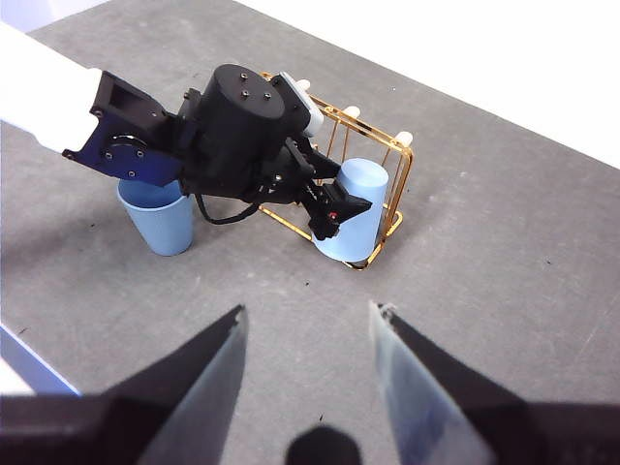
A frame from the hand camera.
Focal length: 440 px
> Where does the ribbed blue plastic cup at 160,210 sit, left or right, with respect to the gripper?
Left.
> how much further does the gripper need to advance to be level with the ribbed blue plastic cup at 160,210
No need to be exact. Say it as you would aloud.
Thirty-four centimetres.
